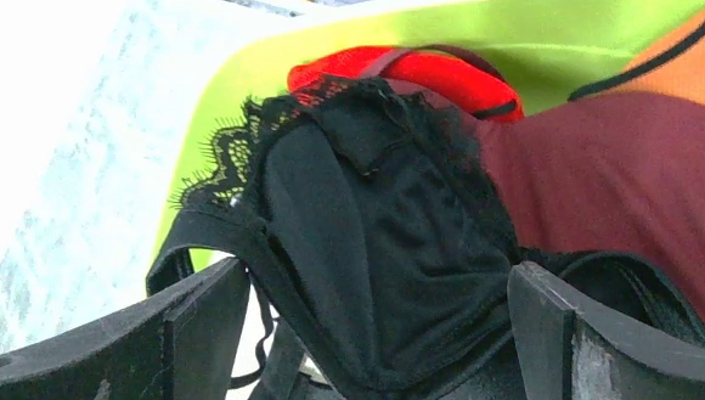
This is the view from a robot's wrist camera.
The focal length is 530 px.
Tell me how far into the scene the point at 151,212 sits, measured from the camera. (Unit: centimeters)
45.9 centimeters
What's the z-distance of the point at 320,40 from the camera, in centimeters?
31.1 centimeters
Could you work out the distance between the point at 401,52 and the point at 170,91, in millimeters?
281 millimeters
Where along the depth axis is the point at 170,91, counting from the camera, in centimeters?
48.4 centimeters
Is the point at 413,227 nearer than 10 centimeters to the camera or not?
nope
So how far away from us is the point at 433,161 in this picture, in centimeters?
18.0 centimeters
